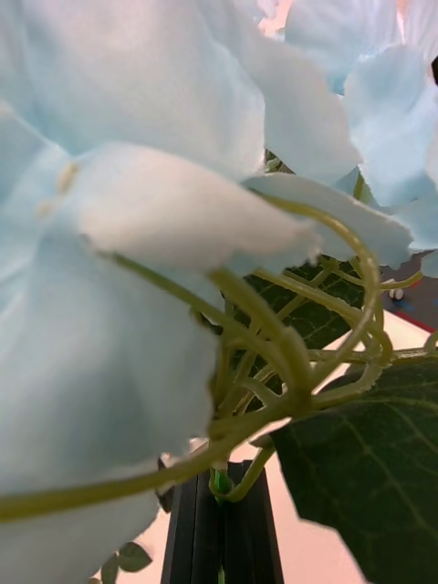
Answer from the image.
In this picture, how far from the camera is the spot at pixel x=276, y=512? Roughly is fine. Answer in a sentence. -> The camera is 52 cm from the spot at pixel x=276, y=512.
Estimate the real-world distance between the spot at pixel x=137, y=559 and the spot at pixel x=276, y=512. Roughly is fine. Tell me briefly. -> Approximately 26 cm.
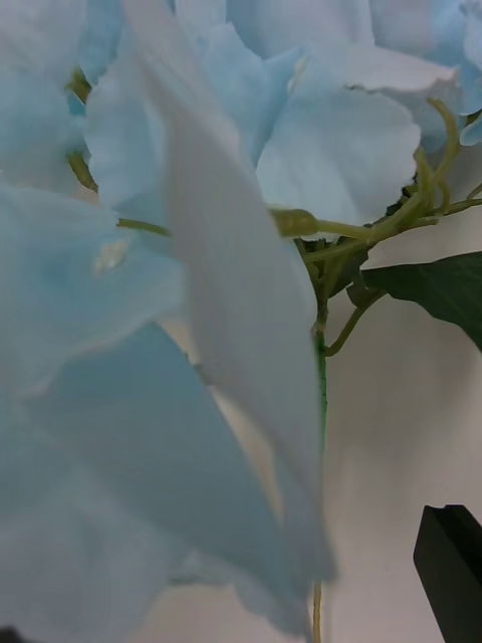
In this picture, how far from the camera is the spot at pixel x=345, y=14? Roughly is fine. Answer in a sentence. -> The camera is 7 cm from the spot at pixel x=345, y=14.
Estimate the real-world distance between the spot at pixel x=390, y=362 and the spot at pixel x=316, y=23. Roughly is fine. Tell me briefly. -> Approximately 11 cm.
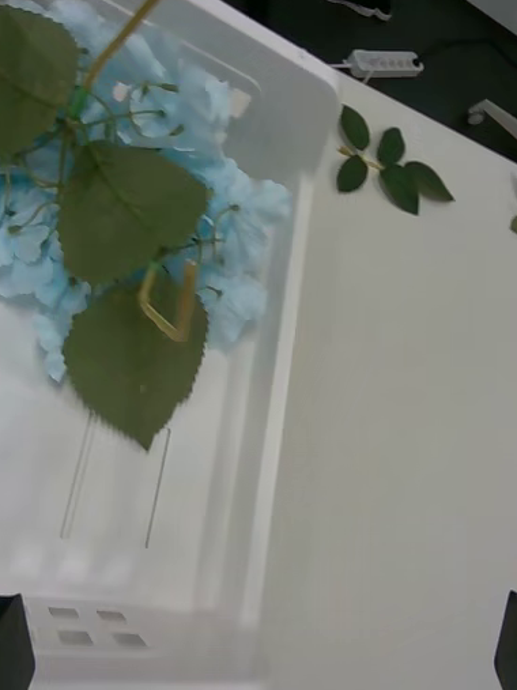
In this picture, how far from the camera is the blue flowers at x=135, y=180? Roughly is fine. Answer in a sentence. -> The camera is 30 cm from the blue flowers at x=135, y=180.
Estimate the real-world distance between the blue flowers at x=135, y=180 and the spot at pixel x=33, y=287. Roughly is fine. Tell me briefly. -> Approximately 9 cm.
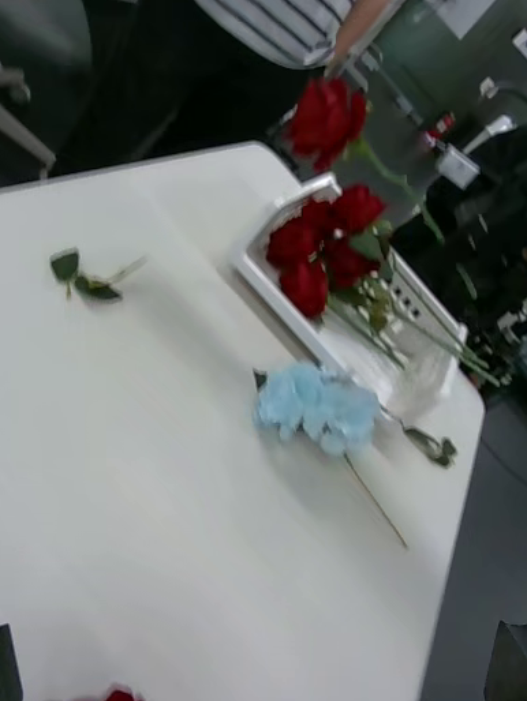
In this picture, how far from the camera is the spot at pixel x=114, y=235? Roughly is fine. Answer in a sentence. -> The camera is 67 cm from the spot at pixel x=114, y=235.
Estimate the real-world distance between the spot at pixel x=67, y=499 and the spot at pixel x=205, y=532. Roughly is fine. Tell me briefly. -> Approximately 14 cm.
